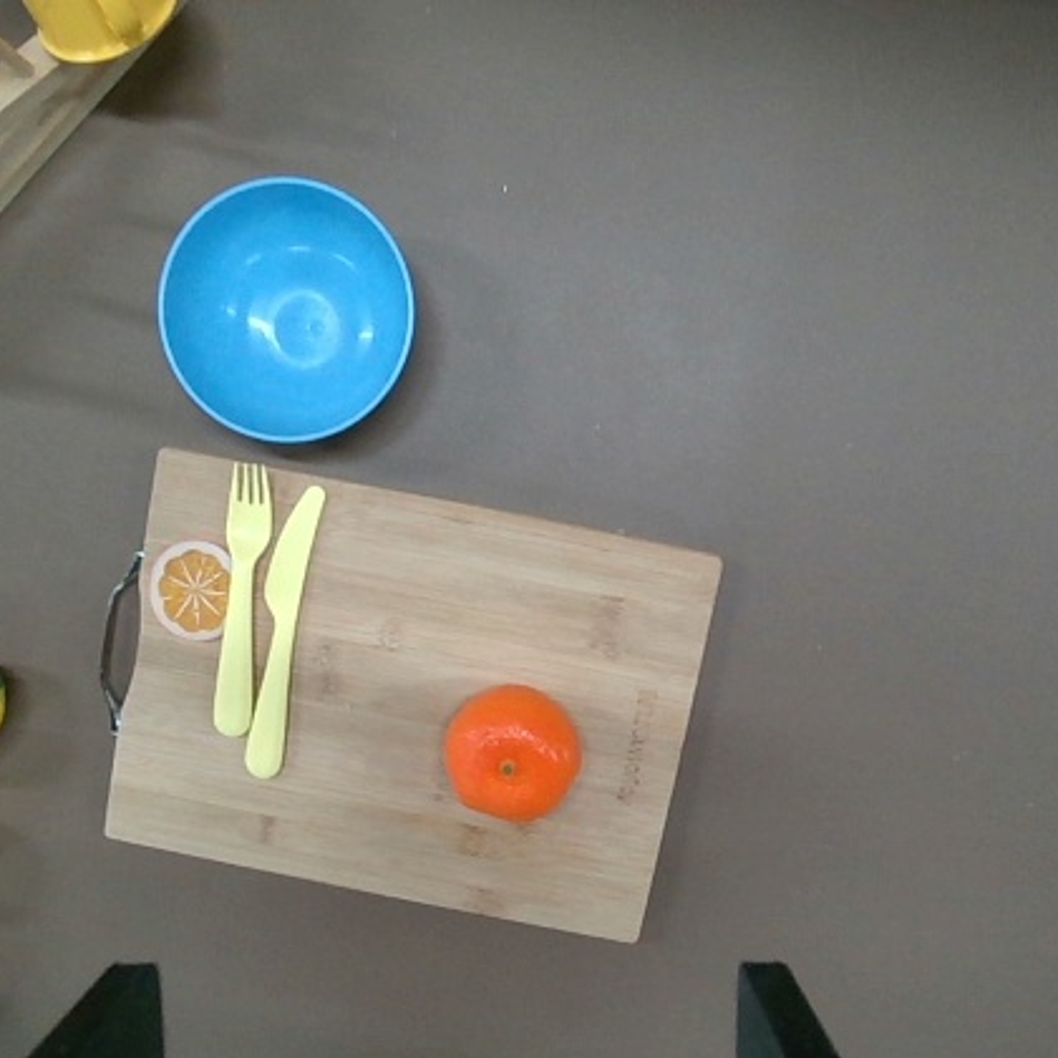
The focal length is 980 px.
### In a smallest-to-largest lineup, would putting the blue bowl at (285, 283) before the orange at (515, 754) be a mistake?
yes

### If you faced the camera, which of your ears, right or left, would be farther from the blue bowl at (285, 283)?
left

